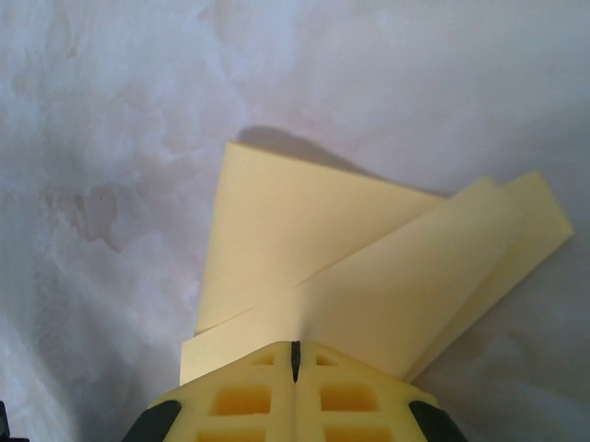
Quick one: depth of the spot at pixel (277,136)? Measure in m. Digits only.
0.098
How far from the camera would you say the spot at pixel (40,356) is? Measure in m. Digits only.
0.213
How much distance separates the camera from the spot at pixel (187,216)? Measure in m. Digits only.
0.122
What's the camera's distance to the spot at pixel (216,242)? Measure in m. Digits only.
0.111
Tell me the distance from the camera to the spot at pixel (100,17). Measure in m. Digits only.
0.149
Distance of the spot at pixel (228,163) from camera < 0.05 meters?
no
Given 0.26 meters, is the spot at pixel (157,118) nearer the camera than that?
yes
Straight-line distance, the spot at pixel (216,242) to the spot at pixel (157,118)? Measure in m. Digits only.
0.054
